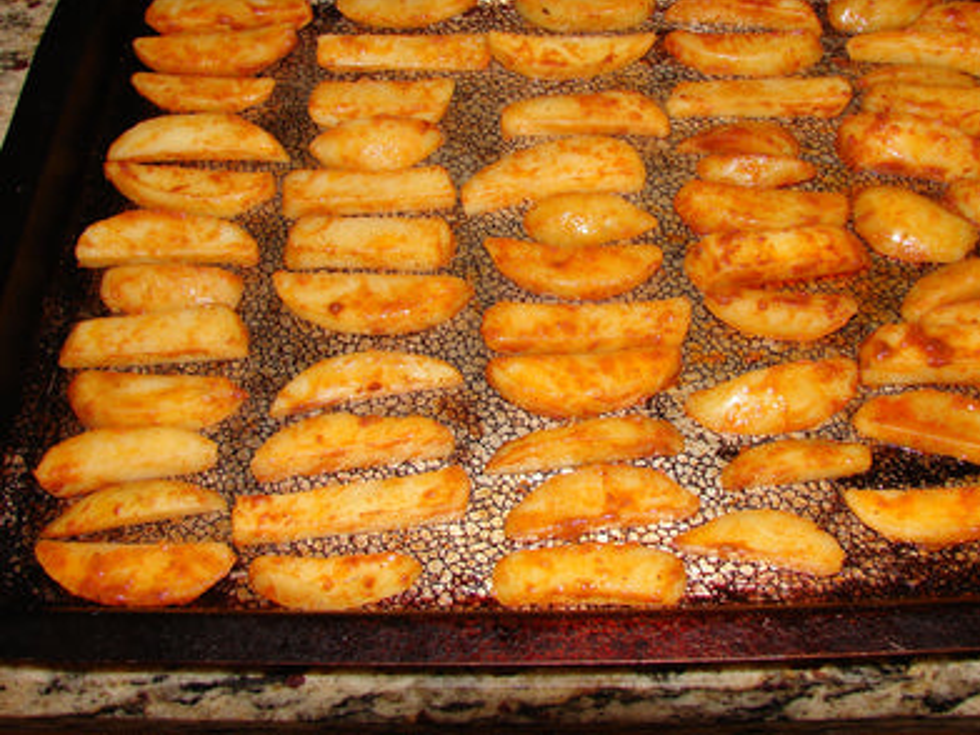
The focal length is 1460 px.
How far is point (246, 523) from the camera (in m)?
0.506
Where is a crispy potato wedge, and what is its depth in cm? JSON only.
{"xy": [351, 508], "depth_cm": 51.0}
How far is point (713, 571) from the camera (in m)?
0.509
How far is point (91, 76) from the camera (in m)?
0.615
